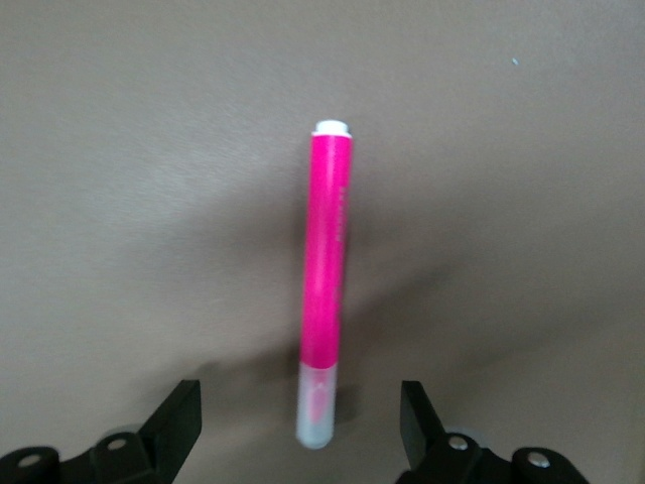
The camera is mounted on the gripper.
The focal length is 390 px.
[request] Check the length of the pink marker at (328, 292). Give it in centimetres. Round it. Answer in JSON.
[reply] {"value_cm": 14}
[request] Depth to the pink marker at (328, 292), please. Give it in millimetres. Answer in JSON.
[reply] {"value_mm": 151}
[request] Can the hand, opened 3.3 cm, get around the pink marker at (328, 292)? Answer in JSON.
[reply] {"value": true}
